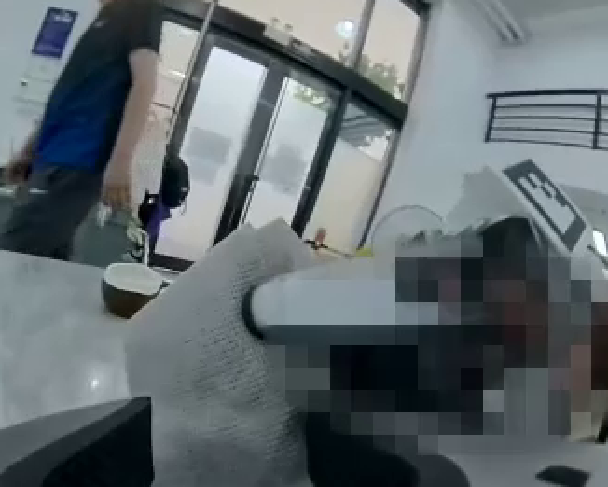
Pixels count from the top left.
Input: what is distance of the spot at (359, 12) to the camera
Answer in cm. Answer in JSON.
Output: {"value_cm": 298.1}
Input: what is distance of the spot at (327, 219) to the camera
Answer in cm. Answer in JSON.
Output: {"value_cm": 339.0}
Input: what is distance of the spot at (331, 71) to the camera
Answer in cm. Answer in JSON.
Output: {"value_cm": 292.5}
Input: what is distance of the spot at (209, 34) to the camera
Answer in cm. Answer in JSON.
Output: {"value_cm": 231.8}
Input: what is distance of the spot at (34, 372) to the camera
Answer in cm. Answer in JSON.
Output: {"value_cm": 19.1}
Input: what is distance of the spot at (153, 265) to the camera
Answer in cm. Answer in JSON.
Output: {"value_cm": 257.5}
